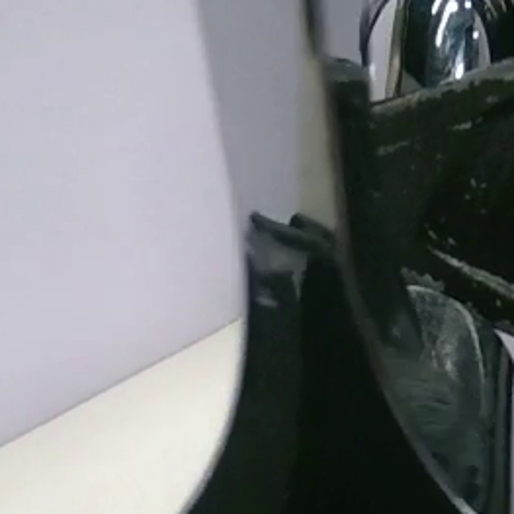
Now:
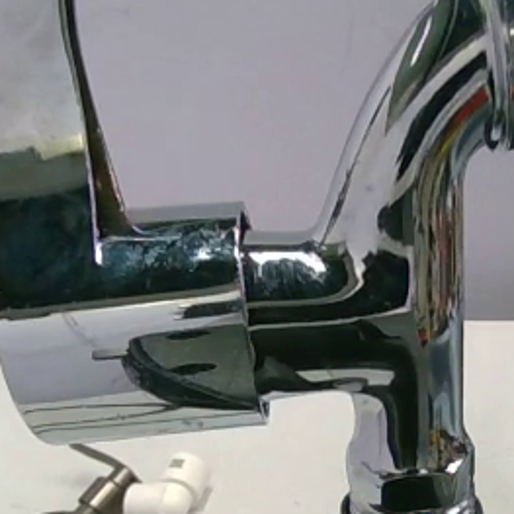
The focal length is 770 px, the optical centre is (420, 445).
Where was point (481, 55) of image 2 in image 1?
moved
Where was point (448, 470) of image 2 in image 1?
moved
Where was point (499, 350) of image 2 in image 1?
out of view
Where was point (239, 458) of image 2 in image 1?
out of view
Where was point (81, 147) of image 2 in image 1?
moved
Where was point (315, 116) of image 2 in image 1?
out of view
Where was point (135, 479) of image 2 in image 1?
hidden
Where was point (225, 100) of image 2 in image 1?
out of view
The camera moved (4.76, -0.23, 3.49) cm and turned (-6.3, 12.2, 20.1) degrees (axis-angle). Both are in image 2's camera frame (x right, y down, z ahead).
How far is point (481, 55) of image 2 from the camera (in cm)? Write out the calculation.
Match in image 1: it moved, so can't triangulate
Estimated depth ≈ 8.5 cm
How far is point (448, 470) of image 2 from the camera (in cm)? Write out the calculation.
Match in image 1: it moved, so can't triangulate
Estimated depth ≈ 10.9 cm
